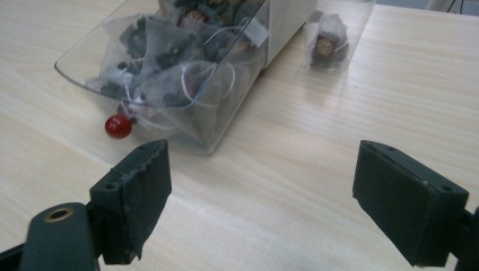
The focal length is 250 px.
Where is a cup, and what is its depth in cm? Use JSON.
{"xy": [337, 20], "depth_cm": 21.3}
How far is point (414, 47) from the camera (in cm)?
28.5
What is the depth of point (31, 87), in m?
0.264
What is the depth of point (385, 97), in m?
0.229
